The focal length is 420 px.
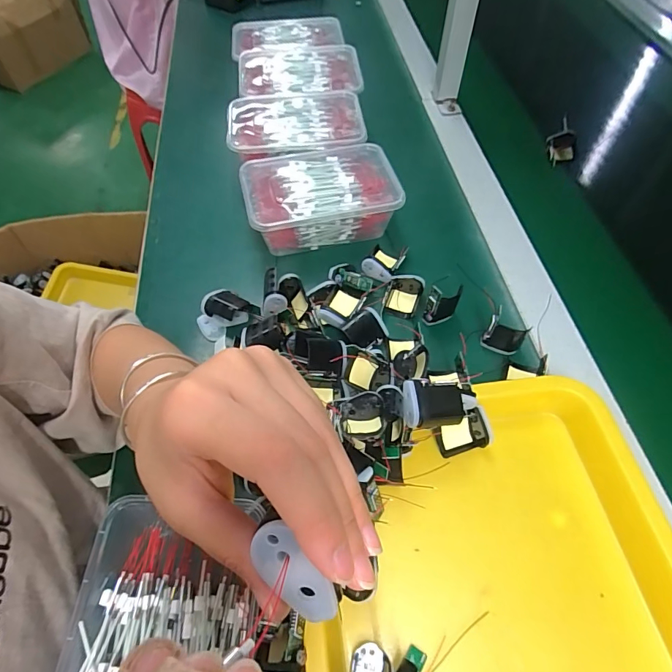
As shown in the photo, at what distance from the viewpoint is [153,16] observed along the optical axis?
106.4cm

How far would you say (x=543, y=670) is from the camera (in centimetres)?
25.6

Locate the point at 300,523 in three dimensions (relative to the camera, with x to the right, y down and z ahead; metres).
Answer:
(-0.010, 0.053, 0.113)

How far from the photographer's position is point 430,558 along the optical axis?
0.30 m

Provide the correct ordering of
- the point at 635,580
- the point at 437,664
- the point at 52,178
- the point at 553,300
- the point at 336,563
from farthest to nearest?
the point at 52,178, the point at 553,300, the point at 635,580, the point at 437,664, the point at 336,563

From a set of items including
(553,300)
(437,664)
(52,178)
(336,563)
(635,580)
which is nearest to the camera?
(336,563)

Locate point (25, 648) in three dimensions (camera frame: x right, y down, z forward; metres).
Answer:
(-0.172, 0.174, 0.214)

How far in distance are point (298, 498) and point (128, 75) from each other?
1357 mm

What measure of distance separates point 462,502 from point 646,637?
0.14 m

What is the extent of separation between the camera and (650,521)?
296 millimetres

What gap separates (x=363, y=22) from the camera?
83.1cm

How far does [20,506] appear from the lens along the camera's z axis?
9.72 inches

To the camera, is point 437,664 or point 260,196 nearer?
point 437,664

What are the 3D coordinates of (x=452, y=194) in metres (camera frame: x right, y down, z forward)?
(0.149, -0.175, 0.548)

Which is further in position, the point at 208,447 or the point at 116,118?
the point at 116,118

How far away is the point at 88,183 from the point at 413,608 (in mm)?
2117

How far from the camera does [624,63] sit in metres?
1.19

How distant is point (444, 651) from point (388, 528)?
0.278 ft

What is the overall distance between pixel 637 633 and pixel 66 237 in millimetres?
1339

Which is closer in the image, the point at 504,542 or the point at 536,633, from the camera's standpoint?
the point at 536,633

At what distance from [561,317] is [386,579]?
0.30 metres

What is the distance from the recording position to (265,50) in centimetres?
63.1

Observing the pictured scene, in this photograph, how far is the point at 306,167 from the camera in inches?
19.11
